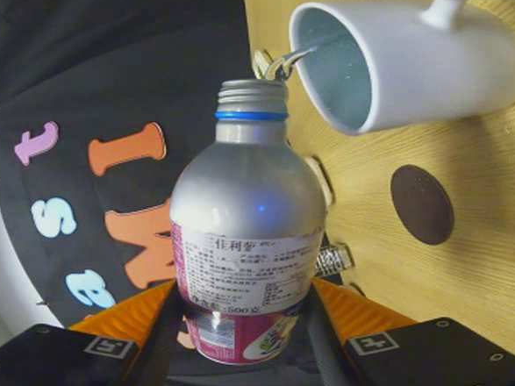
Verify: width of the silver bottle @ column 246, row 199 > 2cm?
Yep
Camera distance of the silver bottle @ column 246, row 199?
About 91mm
